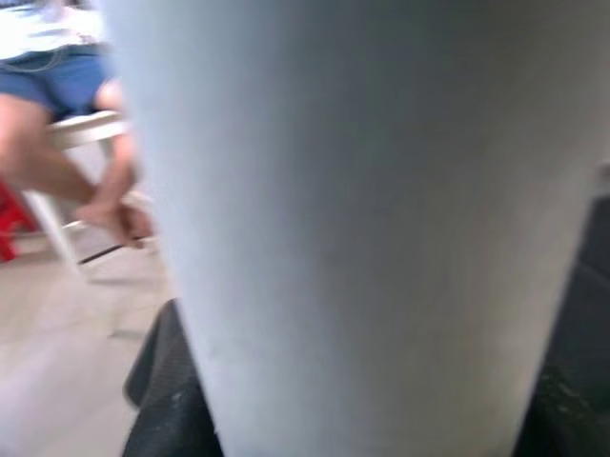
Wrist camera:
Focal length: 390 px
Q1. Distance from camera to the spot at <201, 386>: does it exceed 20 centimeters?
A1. No.

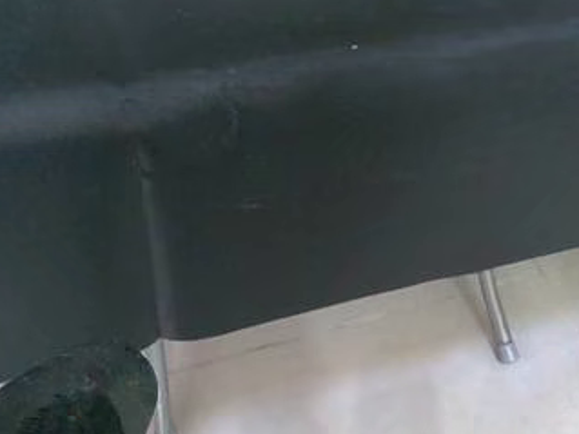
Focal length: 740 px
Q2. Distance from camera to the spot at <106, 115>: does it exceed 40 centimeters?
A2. No.

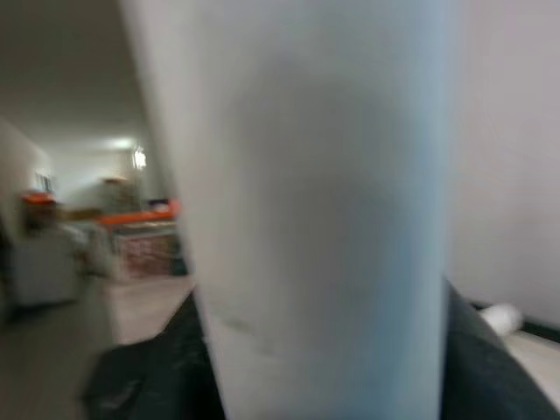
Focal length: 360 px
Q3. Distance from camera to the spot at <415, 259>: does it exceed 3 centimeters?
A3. Yes.

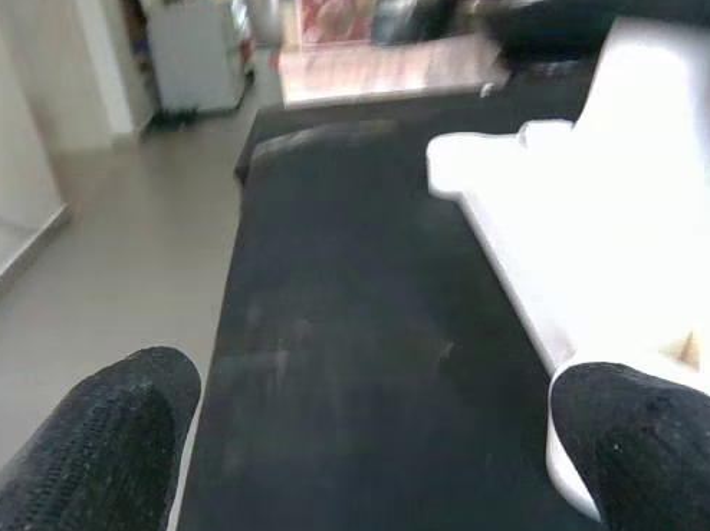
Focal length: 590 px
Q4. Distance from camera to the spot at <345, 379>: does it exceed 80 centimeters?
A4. No.

